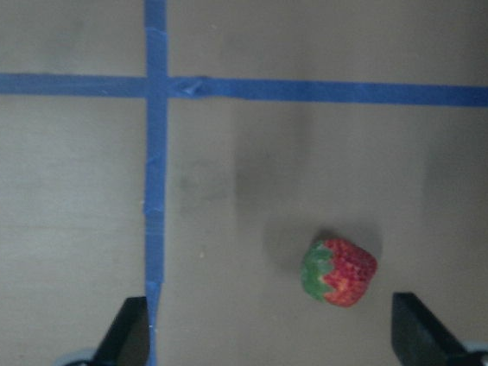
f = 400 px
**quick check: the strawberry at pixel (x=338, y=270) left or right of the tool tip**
From what I can see, right.

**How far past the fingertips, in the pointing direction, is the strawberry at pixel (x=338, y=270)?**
The strawberry at pixel (x=338, y=270) is 2.5 centimeters ahead.

